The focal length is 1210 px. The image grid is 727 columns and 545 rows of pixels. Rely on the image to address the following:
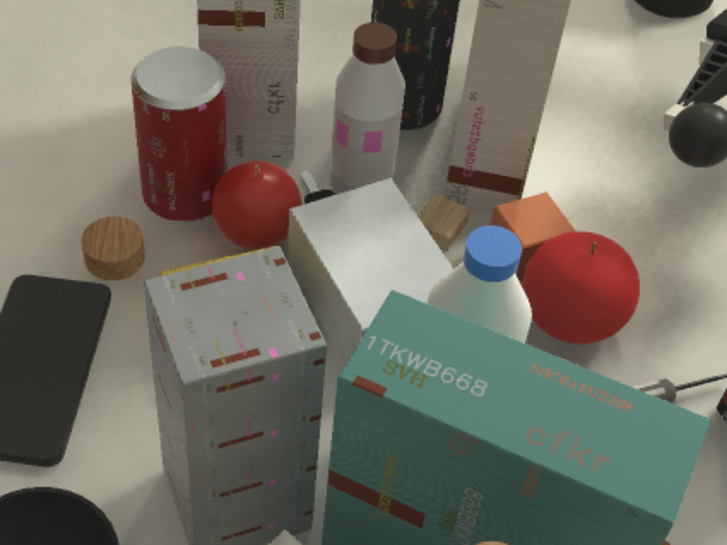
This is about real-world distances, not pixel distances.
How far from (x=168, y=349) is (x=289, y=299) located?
0.069 m

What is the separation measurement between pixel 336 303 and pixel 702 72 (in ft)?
0.985

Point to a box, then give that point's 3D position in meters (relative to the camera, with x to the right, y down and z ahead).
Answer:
(252, 2), at (-0.078, -0.189, 0.843)

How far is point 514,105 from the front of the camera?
2.792ft

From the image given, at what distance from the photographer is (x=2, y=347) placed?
0.810 meters

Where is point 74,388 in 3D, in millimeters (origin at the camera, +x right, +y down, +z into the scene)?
(-193, 78, 793)

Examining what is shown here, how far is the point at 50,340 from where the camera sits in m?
0.817

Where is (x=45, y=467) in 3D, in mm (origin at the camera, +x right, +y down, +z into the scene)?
(-205, 126, 762)

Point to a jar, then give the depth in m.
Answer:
(419, 19), 0.897 m

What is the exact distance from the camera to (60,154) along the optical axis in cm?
94.5

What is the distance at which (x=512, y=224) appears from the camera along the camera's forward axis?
870 mm

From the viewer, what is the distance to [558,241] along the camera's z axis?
831mm

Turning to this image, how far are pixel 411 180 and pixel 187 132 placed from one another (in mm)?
201

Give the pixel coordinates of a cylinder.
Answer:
(113, 248)

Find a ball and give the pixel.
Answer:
(702,135)

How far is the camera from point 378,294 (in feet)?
2.615

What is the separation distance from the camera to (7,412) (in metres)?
0.776
